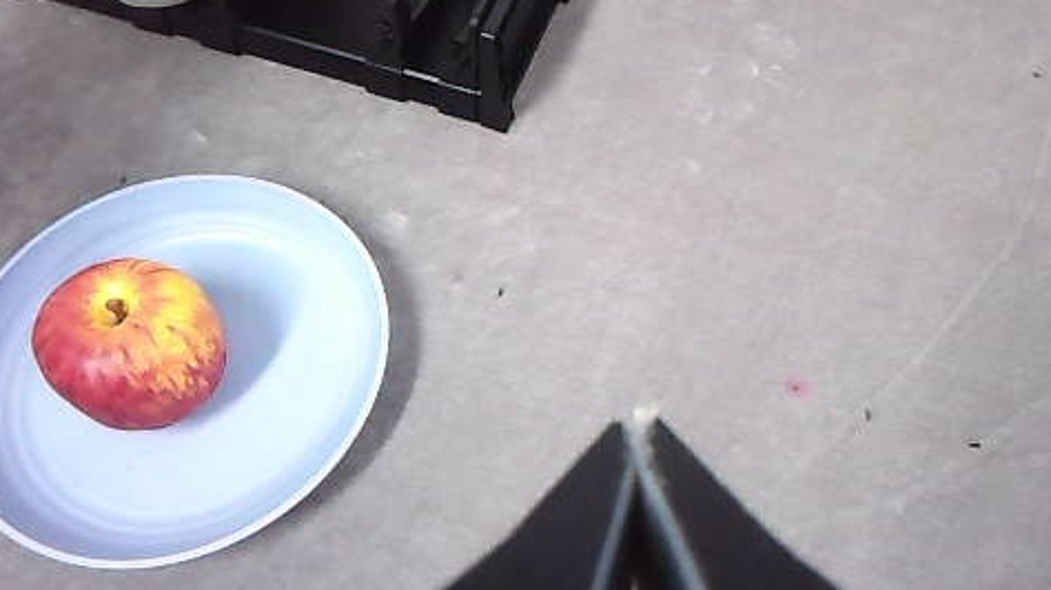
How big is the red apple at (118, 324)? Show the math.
True span ≈ 7.6 cm
Edges: (82, 270), (181, 418)
Apparent span = sqrt((181 - 82)^2 + (418 - 270)^2) = 178 px
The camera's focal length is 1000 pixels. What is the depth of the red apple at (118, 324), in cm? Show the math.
Distance from the camera = focal length * true span / apparent span = 1000 * 7.6 / 178 = 42.7 cm
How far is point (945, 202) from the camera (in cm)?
56.4
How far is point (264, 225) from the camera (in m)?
0.531
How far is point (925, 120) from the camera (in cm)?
59.3
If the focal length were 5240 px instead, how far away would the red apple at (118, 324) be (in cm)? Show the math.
Distance from the camera = focal length * true span / apparent span = 5240 * 7.6 / 178 = 223.7 cm
